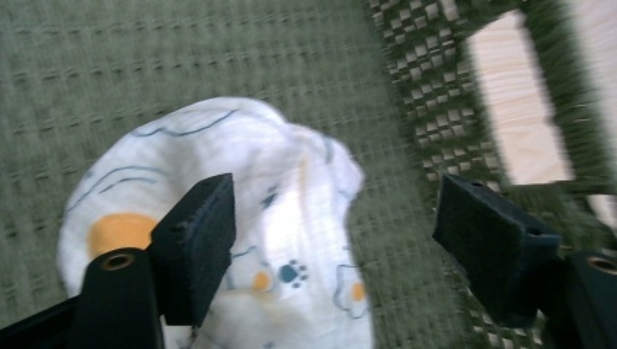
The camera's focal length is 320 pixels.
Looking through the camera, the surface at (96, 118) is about 17 centimeters away.
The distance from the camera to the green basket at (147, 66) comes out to 18 centimeters.
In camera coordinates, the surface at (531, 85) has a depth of 28 centimeters.
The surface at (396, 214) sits 21 centimeters from the camera.
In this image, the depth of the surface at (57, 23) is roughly 17 centimeters.
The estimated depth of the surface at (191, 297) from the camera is 7 centimeters.
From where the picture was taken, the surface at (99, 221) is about 14 centimeters away.
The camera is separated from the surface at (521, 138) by 27 centimeters.
